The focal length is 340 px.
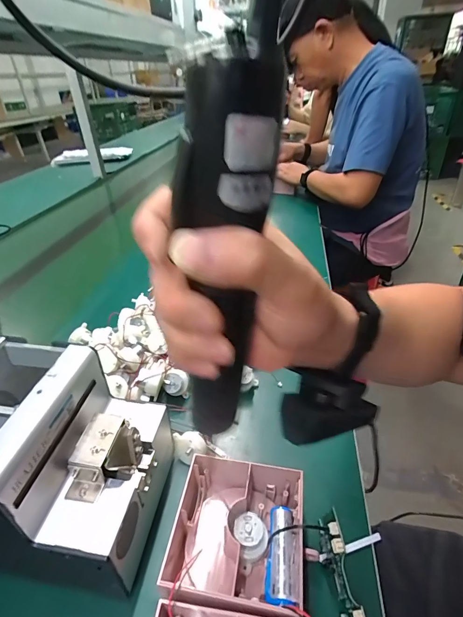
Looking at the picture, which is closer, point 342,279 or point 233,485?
point 233,485

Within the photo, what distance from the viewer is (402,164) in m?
0.934

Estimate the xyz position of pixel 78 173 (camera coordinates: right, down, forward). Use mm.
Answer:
(-628, -555, 1386)

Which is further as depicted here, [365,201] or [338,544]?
[365,201]

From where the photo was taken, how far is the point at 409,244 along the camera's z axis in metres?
1.060

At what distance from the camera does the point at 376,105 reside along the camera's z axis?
0.795 meters

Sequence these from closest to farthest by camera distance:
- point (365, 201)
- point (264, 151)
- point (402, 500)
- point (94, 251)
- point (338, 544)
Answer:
point (264, 151) < point (338, 544) < point (94, 251) < point (365, 201) < point (402, 500)

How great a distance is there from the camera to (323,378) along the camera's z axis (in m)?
0.221

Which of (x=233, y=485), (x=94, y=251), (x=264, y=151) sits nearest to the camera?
(x=264, y=151)

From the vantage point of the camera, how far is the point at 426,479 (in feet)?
3.475

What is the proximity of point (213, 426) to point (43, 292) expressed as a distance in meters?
0.666

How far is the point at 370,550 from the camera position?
0.947 ft

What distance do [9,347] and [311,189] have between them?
3.006ft

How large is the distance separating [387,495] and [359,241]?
778 millimetres

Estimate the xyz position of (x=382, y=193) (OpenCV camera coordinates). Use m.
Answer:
(0.431, -0.326, 0.961)

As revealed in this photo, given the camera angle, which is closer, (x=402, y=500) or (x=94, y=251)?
(x=94, y=251)

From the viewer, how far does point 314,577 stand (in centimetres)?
27.4

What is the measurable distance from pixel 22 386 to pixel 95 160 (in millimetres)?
1293

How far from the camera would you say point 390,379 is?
12.77 inches

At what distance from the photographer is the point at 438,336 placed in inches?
12.07

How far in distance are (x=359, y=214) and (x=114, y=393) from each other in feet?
2.843

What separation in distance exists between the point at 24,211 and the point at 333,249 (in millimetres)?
1099

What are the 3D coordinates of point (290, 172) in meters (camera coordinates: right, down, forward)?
(0.189, -0.435, 1.080)
